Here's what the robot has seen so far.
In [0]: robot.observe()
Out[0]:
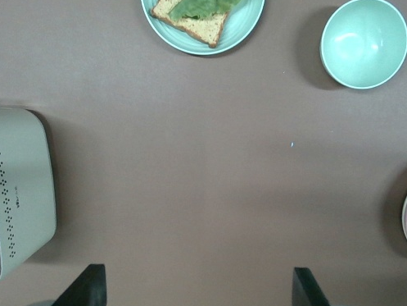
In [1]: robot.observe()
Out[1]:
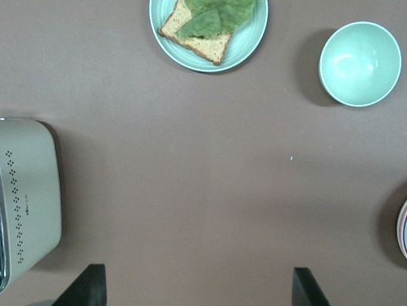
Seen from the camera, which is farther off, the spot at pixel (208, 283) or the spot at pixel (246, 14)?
spot at pixel (208, 283)
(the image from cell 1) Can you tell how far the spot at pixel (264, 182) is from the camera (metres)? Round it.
0.59
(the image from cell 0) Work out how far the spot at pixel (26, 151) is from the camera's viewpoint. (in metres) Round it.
0.50
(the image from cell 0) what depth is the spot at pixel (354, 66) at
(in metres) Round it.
0.52
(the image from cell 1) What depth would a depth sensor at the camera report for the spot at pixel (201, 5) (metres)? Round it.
0.54
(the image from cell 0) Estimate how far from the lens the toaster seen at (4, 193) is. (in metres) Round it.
0.45
